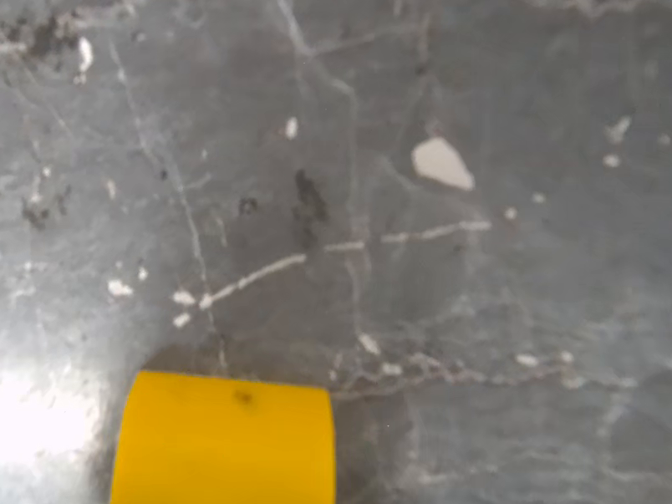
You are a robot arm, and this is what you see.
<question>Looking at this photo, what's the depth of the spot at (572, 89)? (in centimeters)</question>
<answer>8.3</answer>
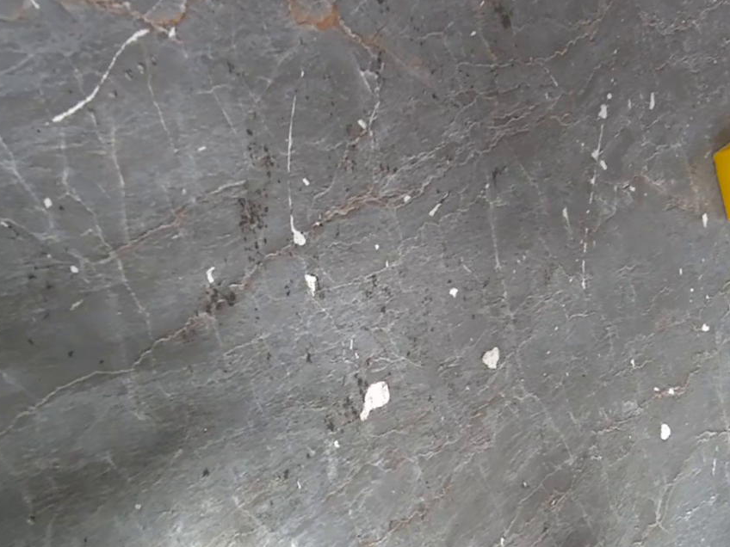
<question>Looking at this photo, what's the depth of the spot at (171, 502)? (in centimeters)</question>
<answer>13.0</answer>
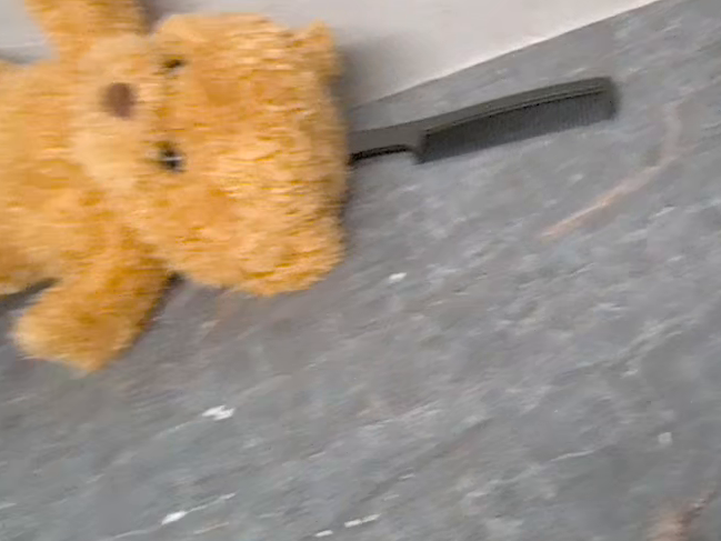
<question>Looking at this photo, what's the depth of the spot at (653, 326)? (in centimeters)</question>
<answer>31.8</answer>
